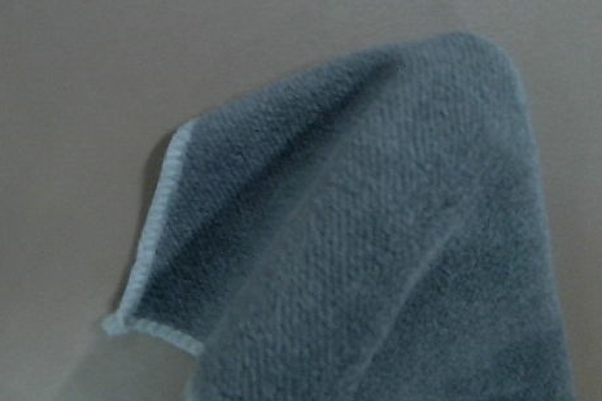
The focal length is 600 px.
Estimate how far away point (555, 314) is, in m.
0.186
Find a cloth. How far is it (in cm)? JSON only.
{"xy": [343, 252], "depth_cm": 15.5}
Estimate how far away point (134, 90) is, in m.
0.167
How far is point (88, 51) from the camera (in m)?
0.164
